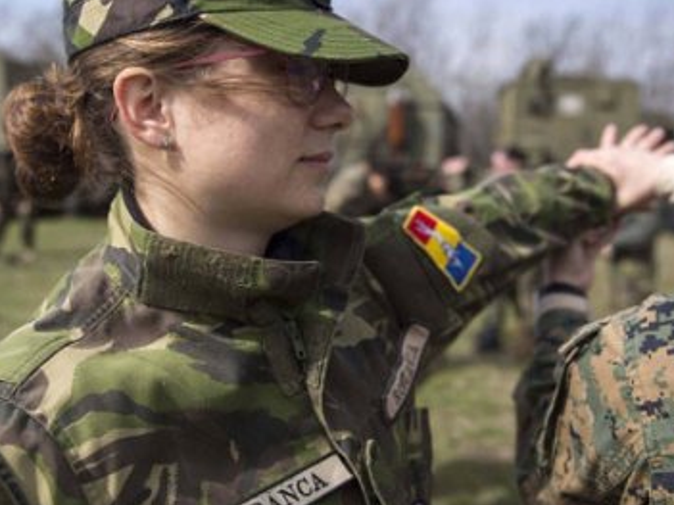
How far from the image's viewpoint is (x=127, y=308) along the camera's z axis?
4.55ft

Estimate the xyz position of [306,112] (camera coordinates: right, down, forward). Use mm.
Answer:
(-56, -254, 1451)

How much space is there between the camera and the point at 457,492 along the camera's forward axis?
4875mm

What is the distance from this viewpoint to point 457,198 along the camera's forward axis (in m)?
1.98

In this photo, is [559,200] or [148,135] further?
[559,200]

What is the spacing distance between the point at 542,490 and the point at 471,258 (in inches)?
21.3

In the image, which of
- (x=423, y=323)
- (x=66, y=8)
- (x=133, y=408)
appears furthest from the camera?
(x=423, y=323)

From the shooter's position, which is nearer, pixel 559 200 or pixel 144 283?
pixel 144 283

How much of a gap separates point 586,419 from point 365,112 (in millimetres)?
12945

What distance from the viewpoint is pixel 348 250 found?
5.51 feet

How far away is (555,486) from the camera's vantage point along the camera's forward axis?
1.48 meters

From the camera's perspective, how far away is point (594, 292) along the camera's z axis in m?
11.5

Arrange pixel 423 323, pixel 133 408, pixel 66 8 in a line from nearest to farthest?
pixel 133 408 < pixel 66 8 < pixel 423 323

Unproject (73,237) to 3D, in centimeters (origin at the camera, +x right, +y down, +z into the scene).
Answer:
(-551, -33, 1691)

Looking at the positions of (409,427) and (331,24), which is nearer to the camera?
(331,24)

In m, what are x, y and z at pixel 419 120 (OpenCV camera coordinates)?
(1.54, -2.48, 14.98)

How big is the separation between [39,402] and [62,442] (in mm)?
70

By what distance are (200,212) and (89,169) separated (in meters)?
0.29

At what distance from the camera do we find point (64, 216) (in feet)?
67.7

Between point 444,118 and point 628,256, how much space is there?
856 centimetres

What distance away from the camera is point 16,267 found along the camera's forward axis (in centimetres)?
1260

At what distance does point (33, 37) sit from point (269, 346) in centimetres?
4339

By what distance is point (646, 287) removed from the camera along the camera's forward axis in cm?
746
